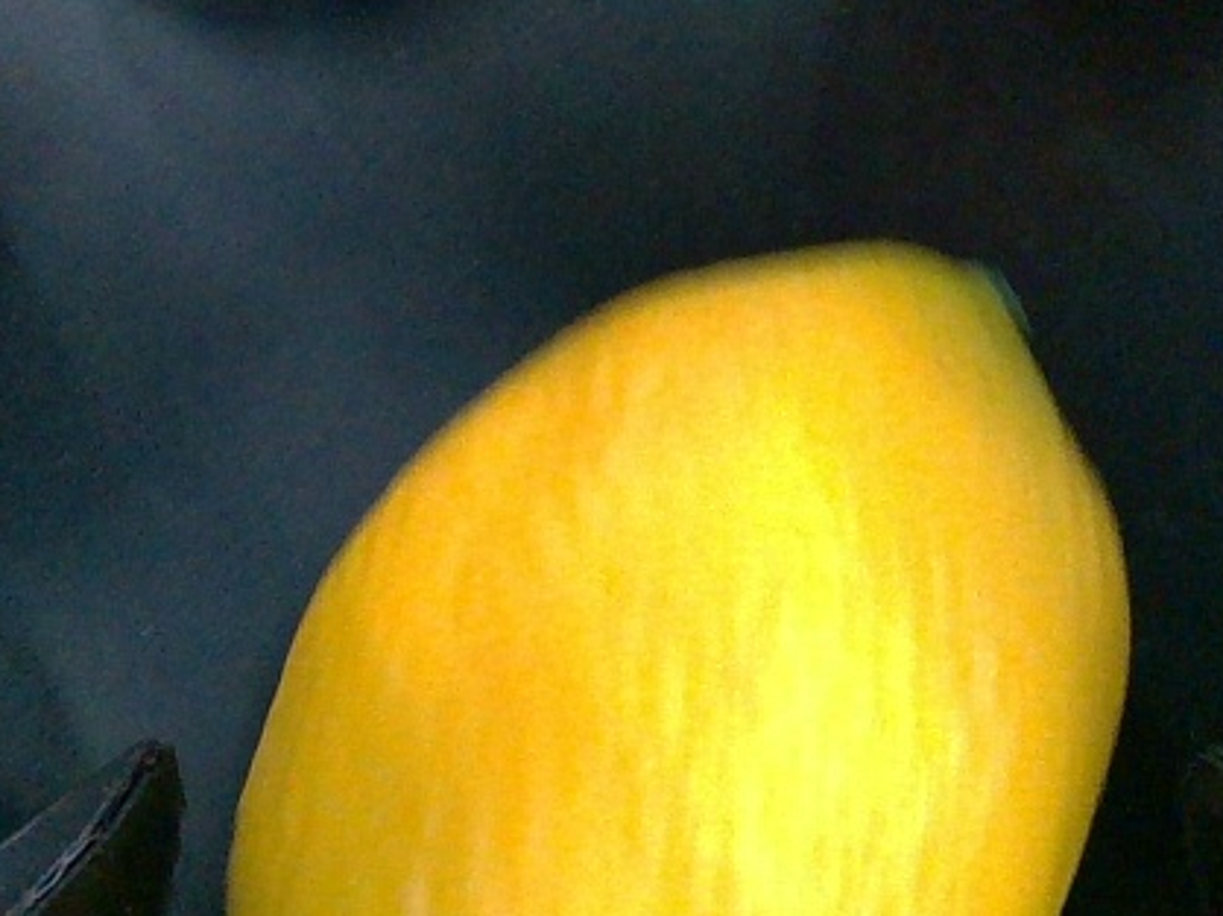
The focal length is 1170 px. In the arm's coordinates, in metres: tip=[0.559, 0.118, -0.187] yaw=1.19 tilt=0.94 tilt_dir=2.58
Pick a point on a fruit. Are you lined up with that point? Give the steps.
Fruit: pixel (683, 753)
Spot straight below the gripper: (668, 787)
Error right in the picture ≈ -0.008 m
Error up in the picture ≈ -0.003 m
Picture right, in the arm's axes = (cos(yaw), sin(yaw)) = (cos(1.19), sin(1.19)) = (0.372, 0.928)
Picture up, in the arm's axes = (-sin(yaw), cos(yaw)) = (-0.928, 0.372)
Move = error right × picture right + error up × picture up = -0.008 × (0.372, 0.928) + (-0.003) × (-0.928, 0.372) = (0.000, -0.009) m
New position = tip + move = (0.559, 0.118) + (0.000, -0.009) = (0.559, 0.109) m
Distance to move = √(0.000² + (-0.009)²) = 0.009 m
Lined up (within 0.02 m)? 0.009 < 0.02, so yes
